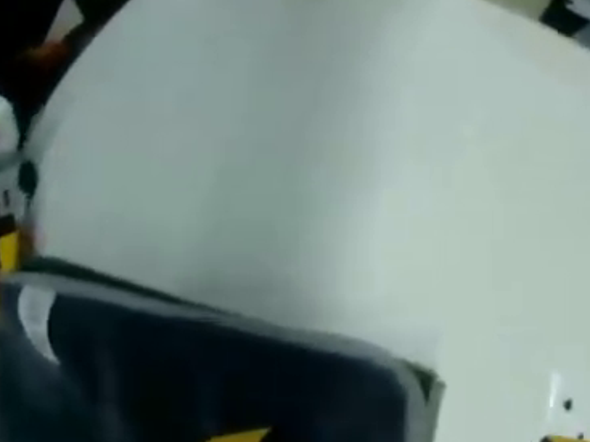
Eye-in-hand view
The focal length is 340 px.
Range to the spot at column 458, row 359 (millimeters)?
Maybe 191 mm.
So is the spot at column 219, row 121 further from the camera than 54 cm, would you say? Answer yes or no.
no
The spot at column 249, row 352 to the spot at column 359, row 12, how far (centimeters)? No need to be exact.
Roughly 36 cm.
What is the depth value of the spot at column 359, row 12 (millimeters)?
Looks like 332 mm.
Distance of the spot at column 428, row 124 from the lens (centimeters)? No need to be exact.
It's about 26 cm away.
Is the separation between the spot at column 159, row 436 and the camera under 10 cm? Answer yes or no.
no
